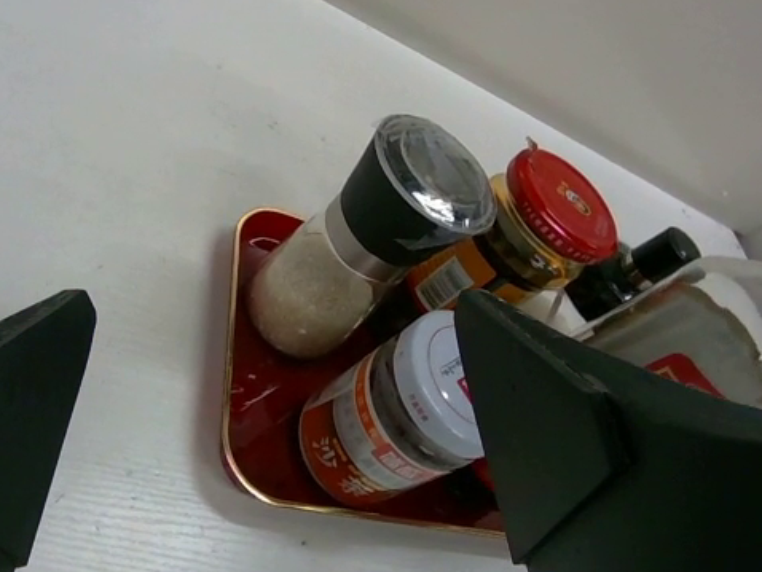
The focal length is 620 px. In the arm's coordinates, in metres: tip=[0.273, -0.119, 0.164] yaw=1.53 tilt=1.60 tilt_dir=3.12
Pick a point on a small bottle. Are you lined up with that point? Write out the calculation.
Small bottle: pixel (606, 286)
Spot straight below the gripper: (86, 495)
Offset right in the image ~ 0.220 m
Offset up in the image ~ 0.109 m
Image right, in the arm's axes = (cos(yaw), sin(yaw)) = (cos(1.53), sin(1.53)) = (0.041, 0.999)
Image up, in the arm's axes = (-sin(yaw), cos(yaw)) = (-0.999, 0.041)
Move = offset right * image right + offset up * image up = 0.220 * (0.041, 0.999) + 0.109 * (-0.999, 0.041) = (-0.100, 0.224) m
Target = tip + move = (0.273, -0.119) + (-0.100, 0.224) = (0.173, 0.105) m
Length of the move = sqrt((-0.100)**2 + 0.224**2) = 0.245 m
Lined up (within 0.02 m)? 0.245 >= 0.02, so no
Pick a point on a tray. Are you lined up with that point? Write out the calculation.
Tray: pixel (268, 386)
Spot straight below the gripper: (86, 495)
Offset right in the image ~ 0.077 m
Offset up in the image ~ 0.065 m
Image right, in the arm's axes = (cos(yaw), sin(yaw)) = (cos(1.53), sin(1.53)) = (0.041, 0.999)
Image up, in the arm's axes = (-sin(yaw), cos(yaw)) = (-0.999, 0.041)
Move = offset right * image right + offset up * image up = 0.077 * (0.041, 0.999) + 0.065 * (-0.999, 0.041) = (-0.062, 0.080) m
Target = tip + move = (0.273, -0.119) + (-0.062, 0.080) = (0.211, -0.039) m
Length of the move = sqrt((-0.062)**2 + 0.080**2) = 0.101 m
Lined up (within 0.02 m)? 0.101 >= 0.02, so no
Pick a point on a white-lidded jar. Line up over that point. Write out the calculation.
White-lidded jar: pixel (392, 426)
Spot straight below the gripper: (86, 495)
Offset right in the image ~ 0.098 m
Offset up in the image ~ 0.021 m
Image right, in the arm's axes = (cos(yaw), sin(yaw)) = (cos(1.53), sin(1.53)) = (0.041, 0.999)
Image up, in the arm's axes = (-sin(yaw), cos(yaw)) = (-0.999, 0.041)
Move = offset right * image right + offset up * image up = 0.098 * (0.041, 0.999) + 0.021 * (-0.999, 0.041) = (-0.017, 0.099) m
Target = tip + move = (0.273, -0.119) + (-0.017, 0.099) = (0.256, -0.020) m
Length of the move = sqrt((-0.017)**2 + 0.099**2) = 0.100 m
Already lined up (within 0.02 m)? 0.100 >= 0.02, so no
